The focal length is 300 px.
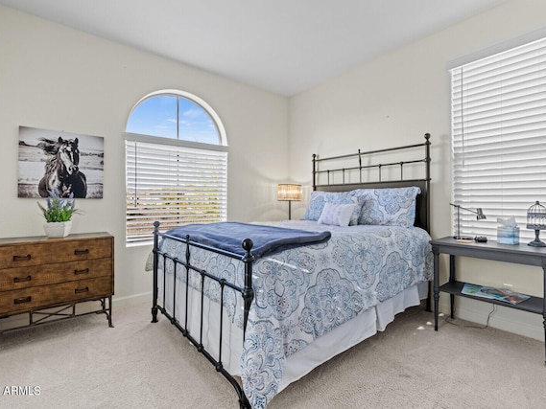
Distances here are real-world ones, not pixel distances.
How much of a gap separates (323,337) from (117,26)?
10.9 ft

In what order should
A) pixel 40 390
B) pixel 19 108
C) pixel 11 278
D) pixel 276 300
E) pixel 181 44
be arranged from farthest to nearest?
pixel 181 44 > pixel 19 108 > pixel 11 278 > pixel 40 390 > pixel 276 300

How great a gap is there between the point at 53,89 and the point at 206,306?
256 centimetres

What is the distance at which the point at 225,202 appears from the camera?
411 cm

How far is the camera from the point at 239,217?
421cm

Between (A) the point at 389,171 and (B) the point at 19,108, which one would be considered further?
(A) the point at 389,171

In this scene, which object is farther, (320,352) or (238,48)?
(238,48)

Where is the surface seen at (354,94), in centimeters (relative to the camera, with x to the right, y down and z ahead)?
(106, -143, 383)

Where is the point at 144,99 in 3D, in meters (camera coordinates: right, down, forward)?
(-1.48, -1.22, 3.49)

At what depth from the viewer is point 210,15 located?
2735 mm

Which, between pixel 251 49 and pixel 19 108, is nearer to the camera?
pixel 19 108

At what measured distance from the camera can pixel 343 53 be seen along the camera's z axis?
11.2 ft

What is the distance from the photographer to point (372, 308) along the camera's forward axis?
221 cm

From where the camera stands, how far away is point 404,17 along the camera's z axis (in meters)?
2.75

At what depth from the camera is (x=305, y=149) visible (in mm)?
4570

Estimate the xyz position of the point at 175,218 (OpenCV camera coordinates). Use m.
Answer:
(-1.20, 0.18, 3.70)

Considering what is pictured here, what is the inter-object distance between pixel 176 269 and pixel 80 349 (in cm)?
89

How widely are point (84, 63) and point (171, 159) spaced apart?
4.08 feet

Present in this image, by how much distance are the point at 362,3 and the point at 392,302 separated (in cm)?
256

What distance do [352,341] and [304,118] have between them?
3407 millimetres

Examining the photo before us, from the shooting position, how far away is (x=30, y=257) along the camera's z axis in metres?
2.37

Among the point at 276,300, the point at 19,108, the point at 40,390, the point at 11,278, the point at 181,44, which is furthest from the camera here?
the point at 181,44

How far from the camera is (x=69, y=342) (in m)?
2.42
